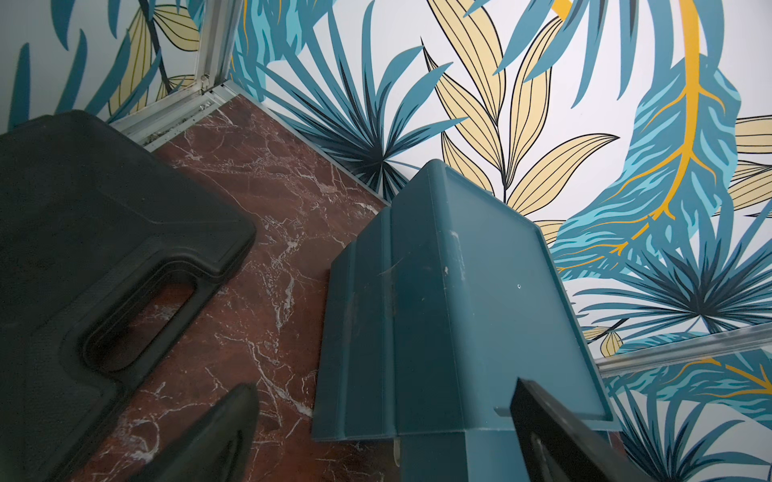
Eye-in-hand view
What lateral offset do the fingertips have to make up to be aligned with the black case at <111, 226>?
The lateral offset of the black case at <111, 226> from the gripper fingertips is 22.1 cm left.
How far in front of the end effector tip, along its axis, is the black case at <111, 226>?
The approach-axis offset between the TCP and the black case at <111, 226> is 13.6 cm.
